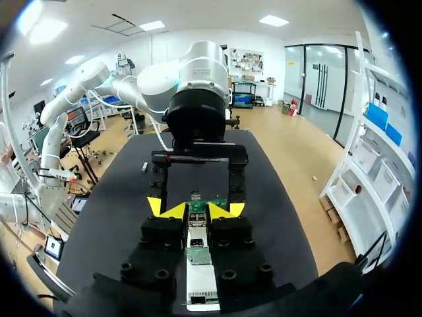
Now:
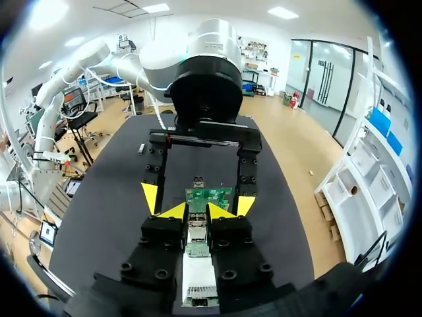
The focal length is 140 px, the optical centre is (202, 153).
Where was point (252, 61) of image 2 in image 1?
[249, 72]
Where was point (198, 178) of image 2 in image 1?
[196, 192]
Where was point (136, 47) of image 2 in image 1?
[134, 66]
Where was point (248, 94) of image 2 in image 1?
[247, 106]
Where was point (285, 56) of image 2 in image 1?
[279, 64]
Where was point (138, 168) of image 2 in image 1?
[142, 186]
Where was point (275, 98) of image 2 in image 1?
[274, 107]
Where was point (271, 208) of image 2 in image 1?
[269, 216]
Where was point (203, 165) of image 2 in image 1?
[203, 180]
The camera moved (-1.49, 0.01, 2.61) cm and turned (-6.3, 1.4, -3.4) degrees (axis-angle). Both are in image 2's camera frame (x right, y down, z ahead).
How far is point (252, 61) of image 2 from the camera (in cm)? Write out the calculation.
Same point in image 1: (249, 72)
Lens distortion: too large to triangulate
Estimated depth ≈ 329.1 cm
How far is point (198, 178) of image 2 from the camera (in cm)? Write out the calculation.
Same point in image 1: (196, 192)
Lens distortion: small
Corrected for the turn = (196, 192) rotated by (6.3, -1.4, 3.4) degrees = (191, 175)
Shift in x = 191 - 198 = -7 px, too small to triangulate
Estimated depth ≈ 18.8 cm
